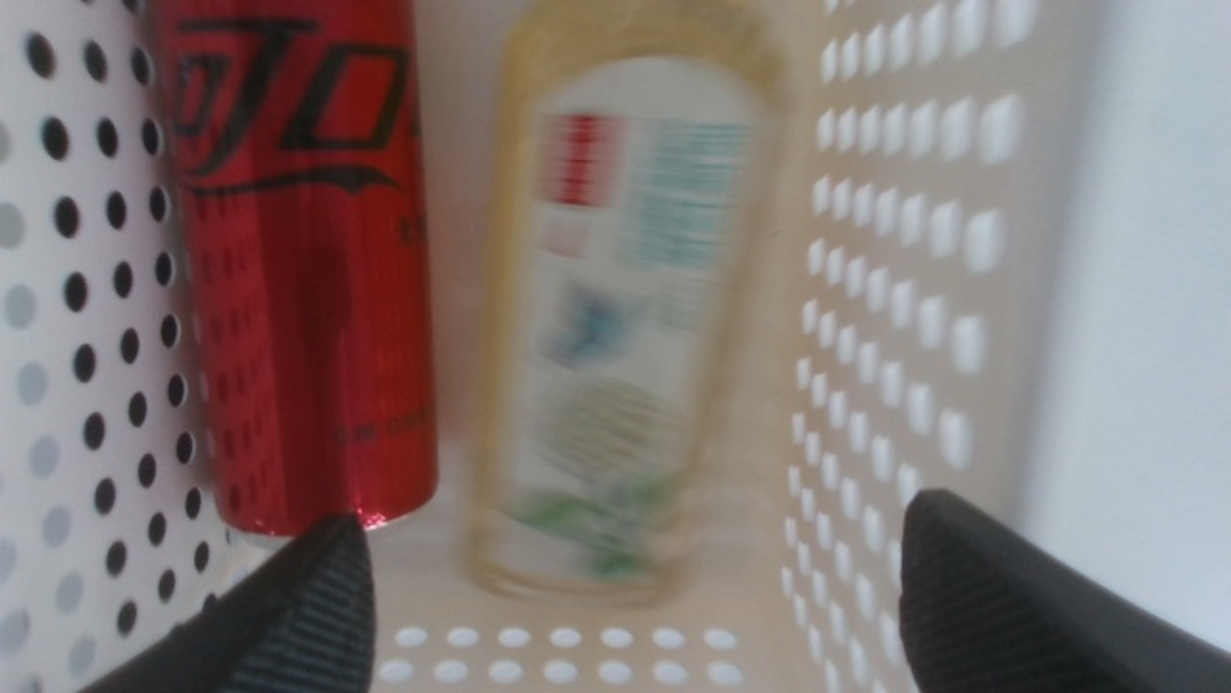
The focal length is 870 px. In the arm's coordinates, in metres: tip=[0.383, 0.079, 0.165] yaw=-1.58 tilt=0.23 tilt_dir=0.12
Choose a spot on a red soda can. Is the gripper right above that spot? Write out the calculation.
Red soda can: pixel (299, 251)
Going straight down, the gripper lands at: (649, 398)
Offset right in the picture ≈ -0.075 m
Offset up in the picture ≈ 0.041 m
Picture right, in the arm's axes = (cos(yaw), sin(yaw)) = (cos(-1.58), sin(-1.58)) = (-0.009, -1.000)
Picture up, in the arm's axes = (-sin(yaw), cos(yaw)) = (1.000, -0.009)
Move = offset right × picture right + offset up × picture up = -0.075 × (-0.009, -1.000) + 0.041 × (1.000, -0.009) = (0.042, 0.075) m
New position = tip + move = (0.383, 0.079) + (0.042, 0.075) = (0.425, 0.154) m
Distance to move = √(0.042² + 0.075²) = 0.086 m
Lined up (within 0.02 m)? 0.086 ≥ 0.02, so no
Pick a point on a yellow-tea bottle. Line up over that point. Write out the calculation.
Yellow-tea bottle: pixel (626, 307)
Going straight down, the gripper lands at: (649, 398)
Offset right in the picture ≈ -0.004 m
Offset up in the picture ≈ 0.024 m
Picture right, in the arm's axes = (cos(yaw), sin(yaw)) = (cos(-1.58), sin(-1.58)) = (-0.009, -1.000)
Picture up, in the arm's axes = (-sin(yaw), cos(yaw)) = (1.000, -0.009)
Move = offset right × picture right + offset up × picture up = -0.004 × (-0.009, -1.000) + 0.024 × (1.000, -0.009) = (0.024, 0.004) m
New position = tip + move = (0.383, 0.079) + (0.024, 0.004) = (0.407, 0.083) m
Distance to move = √(0.024² + 0.004²) = 0.024 m
Lined up before the move (within 0.02 m)? 0.024 ≥ 0.02, so no
